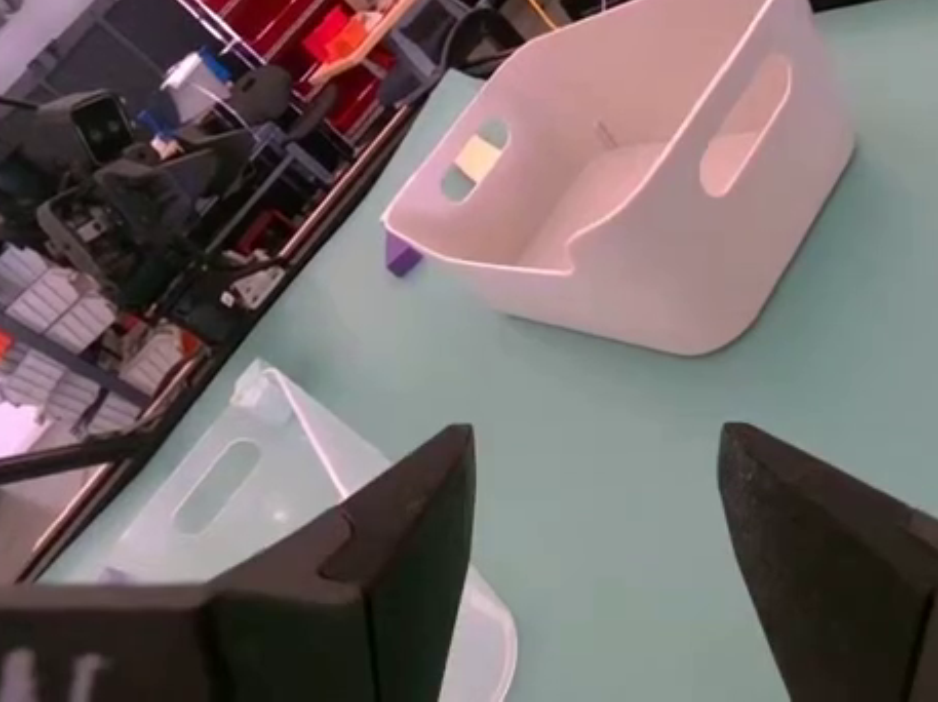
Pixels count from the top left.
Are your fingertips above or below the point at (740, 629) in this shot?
above
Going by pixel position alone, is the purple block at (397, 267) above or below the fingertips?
above
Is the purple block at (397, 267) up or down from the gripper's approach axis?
down
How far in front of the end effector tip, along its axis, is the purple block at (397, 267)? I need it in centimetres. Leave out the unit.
39.7
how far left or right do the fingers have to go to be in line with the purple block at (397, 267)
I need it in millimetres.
114 left
